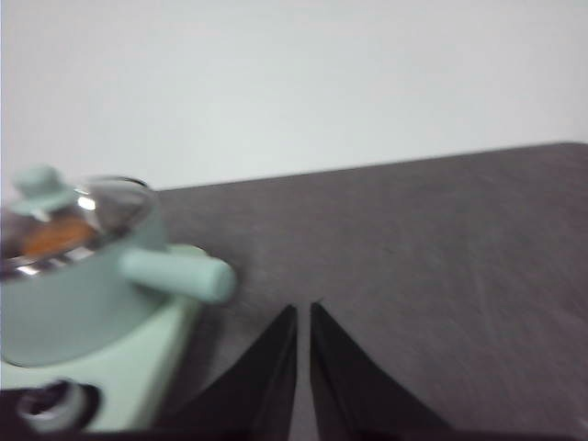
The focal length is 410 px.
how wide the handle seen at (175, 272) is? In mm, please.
Approx. 29 millimeters.
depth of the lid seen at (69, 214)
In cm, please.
Approx. 33.3 centimeters.
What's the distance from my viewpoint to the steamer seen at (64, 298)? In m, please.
Approx. 0.294 meters.
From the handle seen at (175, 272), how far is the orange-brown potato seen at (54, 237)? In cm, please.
Approx. 11.2 centimeters.
